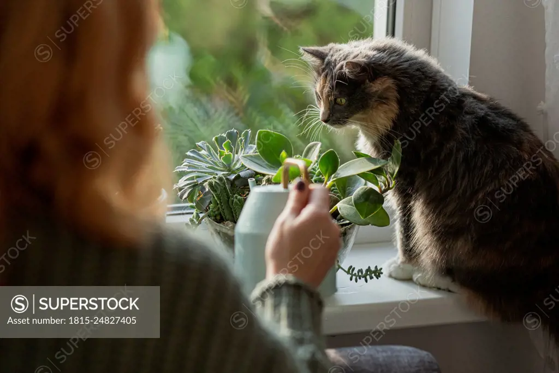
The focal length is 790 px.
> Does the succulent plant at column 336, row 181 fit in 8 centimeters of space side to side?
No
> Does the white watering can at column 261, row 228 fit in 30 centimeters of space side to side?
Yes
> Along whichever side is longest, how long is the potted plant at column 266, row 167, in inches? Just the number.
10.9
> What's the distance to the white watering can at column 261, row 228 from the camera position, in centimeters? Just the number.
97.2
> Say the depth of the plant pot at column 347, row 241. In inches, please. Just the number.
41.6
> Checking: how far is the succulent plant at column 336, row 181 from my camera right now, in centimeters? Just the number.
103.5
